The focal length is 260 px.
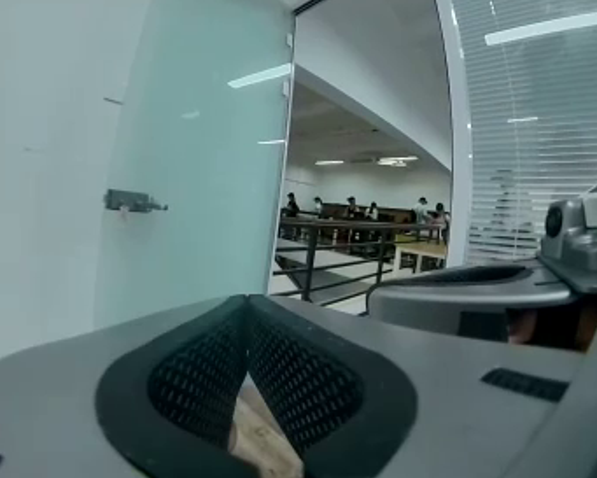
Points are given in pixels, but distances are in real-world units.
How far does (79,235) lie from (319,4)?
208.9cm

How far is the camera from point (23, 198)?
734mm

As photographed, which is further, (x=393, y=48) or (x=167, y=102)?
(x=393, y=48)

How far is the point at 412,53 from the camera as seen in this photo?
3.455m

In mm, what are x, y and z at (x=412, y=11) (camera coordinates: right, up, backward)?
(1943, 3296, -3046)

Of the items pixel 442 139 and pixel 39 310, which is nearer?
pixel 39 310

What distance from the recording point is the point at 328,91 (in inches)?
95.49

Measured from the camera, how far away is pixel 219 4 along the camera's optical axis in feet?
3.479

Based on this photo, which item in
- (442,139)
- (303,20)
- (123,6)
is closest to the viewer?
(123,6)

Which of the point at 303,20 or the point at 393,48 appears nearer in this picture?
the point at 303,20

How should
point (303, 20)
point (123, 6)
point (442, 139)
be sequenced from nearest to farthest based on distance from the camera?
point (123, 6) → point (303, 20) → point (442, 139)

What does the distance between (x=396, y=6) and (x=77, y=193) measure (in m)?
4.467

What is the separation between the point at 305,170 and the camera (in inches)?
206.59

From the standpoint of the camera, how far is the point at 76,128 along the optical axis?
32.26 inches

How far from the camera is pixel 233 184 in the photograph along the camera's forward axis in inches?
54.26

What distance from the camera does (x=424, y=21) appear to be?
3185 mm

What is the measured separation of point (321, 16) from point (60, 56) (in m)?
2.346

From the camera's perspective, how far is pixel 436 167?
17.489ft

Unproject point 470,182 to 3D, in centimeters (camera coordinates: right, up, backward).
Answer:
(65.4, 17.9, -93.6)

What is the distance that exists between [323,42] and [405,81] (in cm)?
195.7

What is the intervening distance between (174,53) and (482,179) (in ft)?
4.778

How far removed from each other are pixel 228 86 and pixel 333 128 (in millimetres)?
4469

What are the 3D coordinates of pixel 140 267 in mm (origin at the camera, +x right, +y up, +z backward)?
(-697, -156, -1082)
